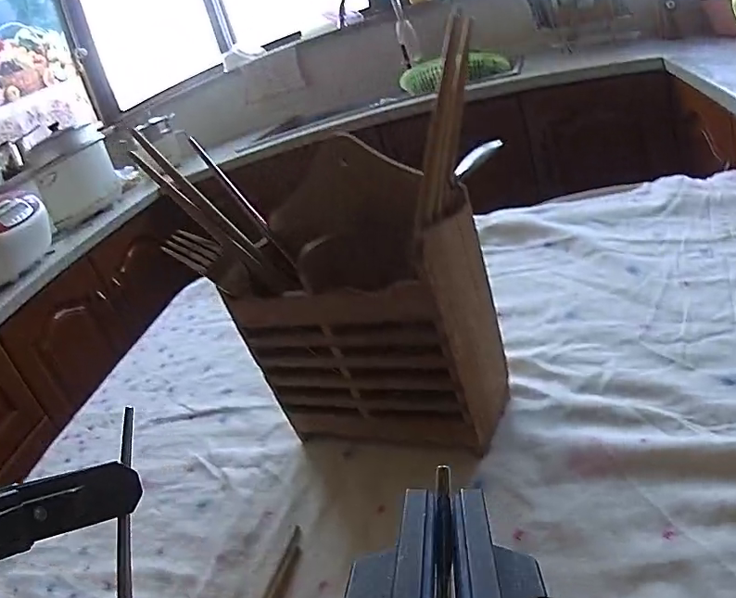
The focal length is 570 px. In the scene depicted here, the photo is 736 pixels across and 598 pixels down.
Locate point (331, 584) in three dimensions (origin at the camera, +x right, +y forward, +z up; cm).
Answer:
(-2.2, 27.3, -14.8)

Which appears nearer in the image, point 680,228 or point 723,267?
point 723,267

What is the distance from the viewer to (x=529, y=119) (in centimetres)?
126.6

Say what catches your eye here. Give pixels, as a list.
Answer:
- sink [369,102]

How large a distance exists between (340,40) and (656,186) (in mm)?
1508

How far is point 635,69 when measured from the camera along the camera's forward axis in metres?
1.126

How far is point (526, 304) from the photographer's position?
0.448 metres

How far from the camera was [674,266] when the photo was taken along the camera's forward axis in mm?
423

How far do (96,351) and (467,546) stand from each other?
1.432 m

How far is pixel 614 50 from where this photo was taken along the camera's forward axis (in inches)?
50.80

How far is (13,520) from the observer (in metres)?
0.137

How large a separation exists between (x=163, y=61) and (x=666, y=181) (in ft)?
7.322

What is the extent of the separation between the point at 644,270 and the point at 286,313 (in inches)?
11.52

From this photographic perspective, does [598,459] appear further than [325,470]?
No

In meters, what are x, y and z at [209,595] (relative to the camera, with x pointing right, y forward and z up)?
(-0.096, 0.289, -0.167)

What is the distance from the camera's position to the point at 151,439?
46.3 centimetres

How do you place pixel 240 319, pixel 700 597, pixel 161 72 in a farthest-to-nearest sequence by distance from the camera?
1. pixel 161 72
2. pixel 240 319
3. pixel 700 597

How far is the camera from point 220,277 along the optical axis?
344 mm
